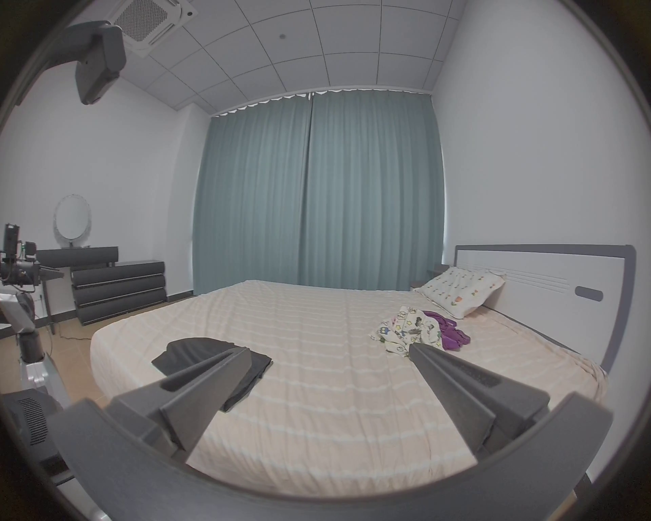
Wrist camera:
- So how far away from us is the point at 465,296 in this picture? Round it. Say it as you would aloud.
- Eighty-nine centimetres.
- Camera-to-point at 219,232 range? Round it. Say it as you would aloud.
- Two hundred fourteen centimetres.
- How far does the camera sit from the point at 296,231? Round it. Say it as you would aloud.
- One hundred ninety-six centimetres.
